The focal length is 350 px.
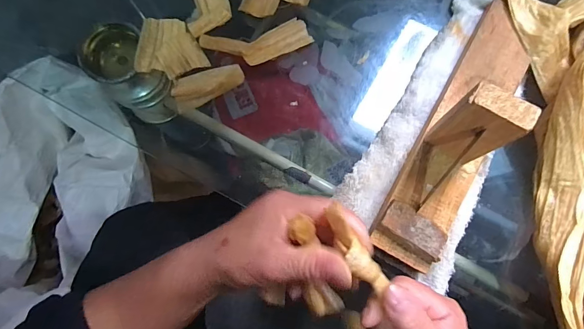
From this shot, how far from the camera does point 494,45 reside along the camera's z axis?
341 millimetres

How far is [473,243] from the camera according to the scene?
2.196ft

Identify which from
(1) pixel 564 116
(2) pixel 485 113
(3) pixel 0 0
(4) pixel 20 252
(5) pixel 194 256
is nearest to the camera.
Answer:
(2) pixel 485 113

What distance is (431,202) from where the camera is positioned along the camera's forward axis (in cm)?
31.7

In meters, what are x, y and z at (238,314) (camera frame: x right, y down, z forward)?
(-0.112, 0.318, 0.745)

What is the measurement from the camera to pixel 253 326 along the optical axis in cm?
75.3

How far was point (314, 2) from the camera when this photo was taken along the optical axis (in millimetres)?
379

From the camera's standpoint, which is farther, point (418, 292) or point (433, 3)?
point (433, 3)

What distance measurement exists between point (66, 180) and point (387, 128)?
0.396 metres

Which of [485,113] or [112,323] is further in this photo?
[112,323]

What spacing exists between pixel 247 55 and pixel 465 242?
564 mm

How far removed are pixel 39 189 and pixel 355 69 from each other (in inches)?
19.17

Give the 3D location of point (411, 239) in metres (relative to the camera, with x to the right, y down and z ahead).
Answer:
(0.103, 0.065, 0.301)

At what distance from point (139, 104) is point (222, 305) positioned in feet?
1.549

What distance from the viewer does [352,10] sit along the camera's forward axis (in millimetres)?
377

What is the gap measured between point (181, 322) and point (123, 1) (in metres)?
0.506

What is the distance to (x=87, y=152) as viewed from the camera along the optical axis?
46.2 centimetres

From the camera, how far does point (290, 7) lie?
0.377 meters

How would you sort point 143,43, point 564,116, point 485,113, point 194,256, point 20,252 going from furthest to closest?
point 20,252
point 143,43
point 564,116
point 194,256
point 485,113

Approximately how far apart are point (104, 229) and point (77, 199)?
0.326ft

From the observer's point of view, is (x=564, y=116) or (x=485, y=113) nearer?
(x=485, y=113)

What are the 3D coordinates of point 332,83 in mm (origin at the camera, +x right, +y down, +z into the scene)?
(43, -85, 366)

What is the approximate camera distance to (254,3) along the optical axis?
1.225 ft
